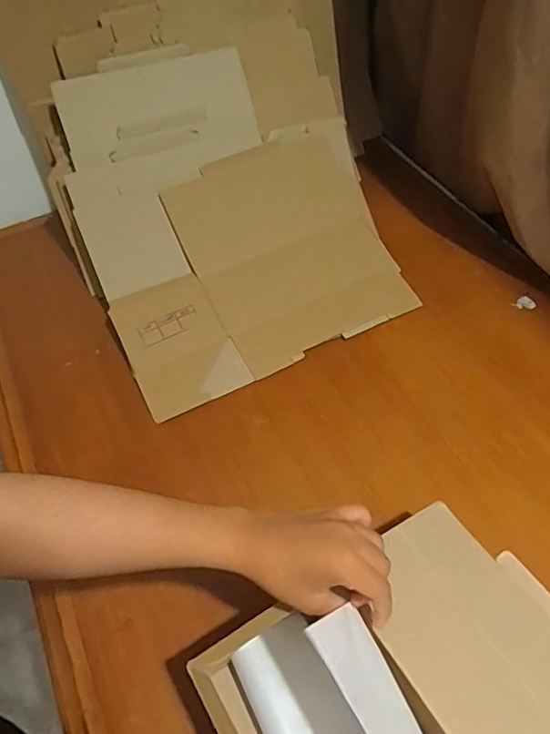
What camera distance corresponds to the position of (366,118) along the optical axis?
3.393 ft

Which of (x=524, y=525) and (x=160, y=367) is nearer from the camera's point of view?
(x=524, y=525)

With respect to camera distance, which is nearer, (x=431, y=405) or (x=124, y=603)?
(x=124, y=603)

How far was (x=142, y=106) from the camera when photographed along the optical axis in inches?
28.28

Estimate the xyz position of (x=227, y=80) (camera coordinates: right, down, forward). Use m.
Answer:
(-0.067, -0.404, 0.744)

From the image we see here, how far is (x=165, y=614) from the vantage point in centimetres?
51.7

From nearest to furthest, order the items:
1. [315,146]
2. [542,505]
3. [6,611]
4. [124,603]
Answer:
1. [124,603]
2. [542,505]
3. [315,146]
4. [6,611]

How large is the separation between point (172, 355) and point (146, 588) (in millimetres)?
291

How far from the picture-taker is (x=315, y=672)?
1.524 ft

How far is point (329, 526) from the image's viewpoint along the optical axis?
1.309 ft

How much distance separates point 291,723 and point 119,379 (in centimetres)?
43.3

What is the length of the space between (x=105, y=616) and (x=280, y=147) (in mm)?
659

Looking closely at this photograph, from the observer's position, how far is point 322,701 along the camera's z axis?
1.490 feet

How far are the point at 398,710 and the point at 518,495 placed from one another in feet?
0.966

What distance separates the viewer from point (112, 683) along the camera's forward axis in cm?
49.2

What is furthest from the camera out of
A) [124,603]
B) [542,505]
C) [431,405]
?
[431,405]

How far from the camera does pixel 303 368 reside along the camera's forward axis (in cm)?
68.8

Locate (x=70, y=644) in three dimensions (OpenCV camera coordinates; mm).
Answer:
(-196, 266, 505)

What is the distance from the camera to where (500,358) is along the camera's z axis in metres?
0.676

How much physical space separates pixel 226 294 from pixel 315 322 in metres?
0.132

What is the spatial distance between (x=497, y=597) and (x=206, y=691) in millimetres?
255

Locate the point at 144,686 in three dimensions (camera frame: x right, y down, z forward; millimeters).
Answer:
(-121, 295, 488)

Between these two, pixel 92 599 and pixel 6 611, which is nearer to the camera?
pixel 92 599
